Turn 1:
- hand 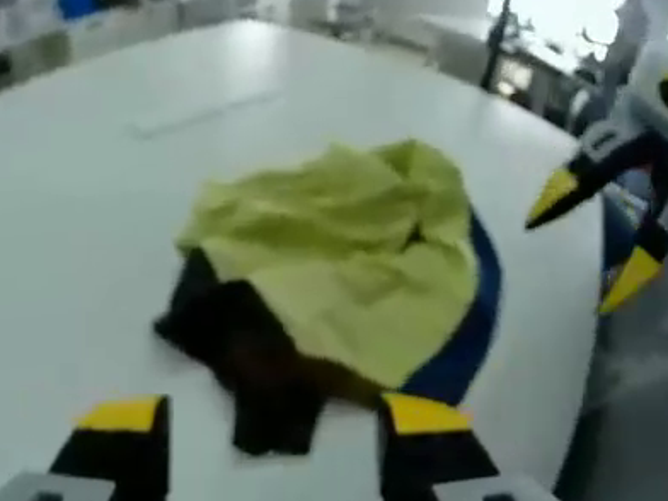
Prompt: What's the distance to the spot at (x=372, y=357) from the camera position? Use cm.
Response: 24.1 cm

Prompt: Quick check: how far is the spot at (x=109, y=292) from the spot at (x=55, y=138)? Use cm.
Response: 34.0 cm

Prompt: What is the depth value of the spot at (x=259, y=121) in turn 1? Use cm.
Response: 48.3 cm

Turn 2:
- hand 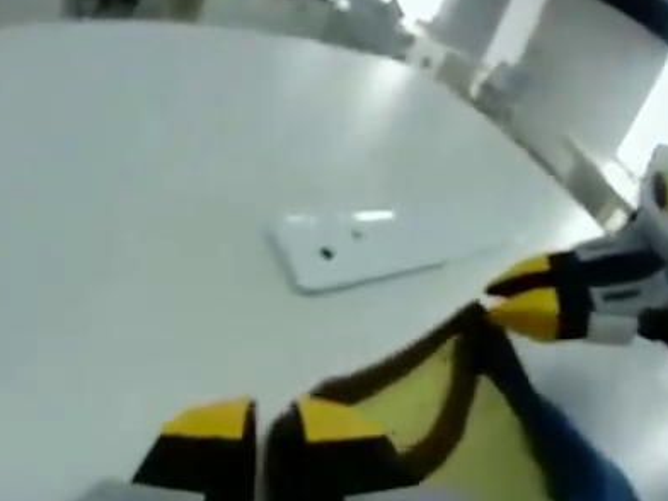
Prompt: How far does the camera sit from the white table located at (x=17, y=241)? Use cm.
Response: 14.4 cm

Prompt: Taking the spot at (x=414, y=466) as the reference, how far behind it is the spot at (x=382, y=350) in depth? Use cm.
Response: 4.9 cm

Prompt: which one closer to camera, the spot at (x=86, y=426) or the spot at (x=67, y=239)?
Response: the spot at (x=86, y=426)

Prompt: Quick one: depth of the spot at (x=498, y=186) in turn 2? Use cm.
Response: 47.3 cm

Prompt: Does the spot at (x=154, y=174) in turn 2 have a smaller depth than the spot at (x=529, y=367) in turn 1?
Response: yep

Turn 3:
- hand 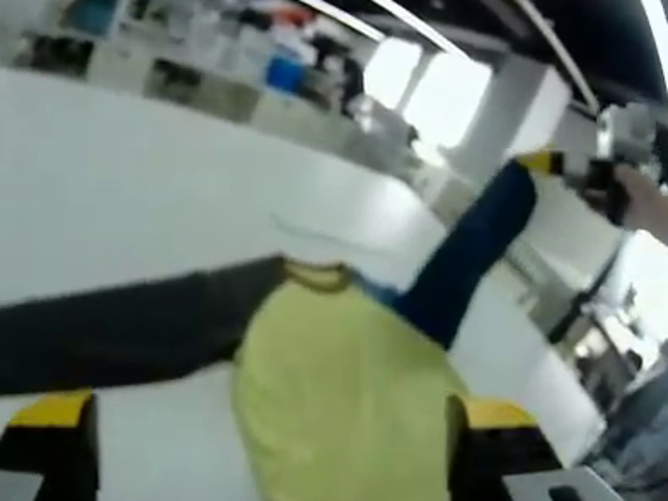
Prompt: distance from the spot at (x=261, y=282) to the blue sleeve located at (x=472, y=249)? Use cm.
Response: 28.3 cm

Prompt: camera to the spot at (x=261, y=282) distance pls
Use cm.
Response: 46.3 cm

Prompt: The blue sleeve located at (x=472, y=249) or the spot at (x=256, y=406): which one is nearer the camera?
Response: the spot at (x=256, y=406)

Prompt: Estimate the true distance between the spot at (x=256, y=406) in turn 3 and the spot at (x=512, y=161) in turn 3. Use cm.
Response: 41.0 cm

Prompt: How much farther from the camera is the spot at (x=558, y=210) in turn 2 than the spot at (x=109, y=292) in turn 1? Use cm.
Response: 30.0 cm

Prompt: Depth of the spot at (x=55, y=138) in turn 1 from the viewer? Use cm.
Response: 39.9 cm

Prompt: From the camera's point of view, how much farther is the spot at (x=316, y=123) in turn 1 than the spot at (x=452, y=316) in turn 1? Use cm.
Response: 23.0 cm

